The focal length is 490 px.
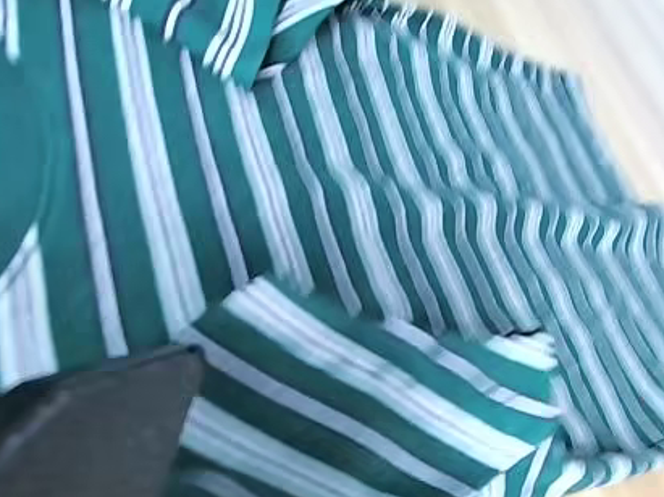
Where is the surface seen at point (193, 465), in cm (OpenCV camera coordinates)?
(-4.0, 6.3, 14.1)

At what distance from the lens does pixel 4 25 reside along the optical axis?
0.203 metres

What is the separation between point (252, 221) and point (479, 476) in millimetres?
128

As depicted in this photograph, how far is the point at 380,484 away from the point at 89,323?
0.103m

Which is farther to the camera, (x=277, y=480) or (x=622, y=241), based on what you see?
(x=622, y=241)

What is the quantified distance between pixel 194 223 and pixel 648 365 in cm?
24.2

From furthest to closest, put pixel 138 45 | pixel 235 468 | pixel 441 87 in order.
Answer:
pixel 441 87 > pixel 138 45 > pixel 235 468

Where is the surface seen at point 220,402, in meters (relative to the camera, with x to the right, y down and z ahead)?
(-0.034, 0.048, 0.152)

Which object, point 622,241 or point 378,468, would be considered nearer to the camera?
point 378,468

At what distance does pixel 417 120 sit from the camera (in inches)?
11.16

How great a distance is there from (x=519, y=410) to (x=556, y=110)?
269 mm

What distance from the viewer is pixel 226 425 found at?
5.85 inches

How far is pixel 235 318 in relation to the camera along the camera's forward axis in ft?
0.542

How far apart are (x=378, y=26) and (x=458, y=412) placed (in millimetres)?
234

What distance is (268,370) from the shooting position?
160mm

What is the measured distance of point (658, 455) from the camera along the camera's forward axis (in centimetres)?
21.6

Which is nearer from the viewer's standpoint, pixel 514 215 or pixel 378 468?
pixel 378 468

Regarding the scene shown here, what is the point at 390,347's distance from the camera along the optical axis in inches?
6.74

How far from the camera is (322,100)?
0.257 m

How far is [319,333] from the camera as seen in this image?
0.168m

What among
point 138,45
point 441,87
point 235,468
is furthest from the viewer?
point 441,87

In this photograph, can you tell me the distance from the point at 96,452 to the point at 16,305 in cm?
10.9

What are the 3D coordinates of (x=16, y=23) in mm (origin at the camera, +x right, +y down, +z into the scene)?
(-112, -79, 205)
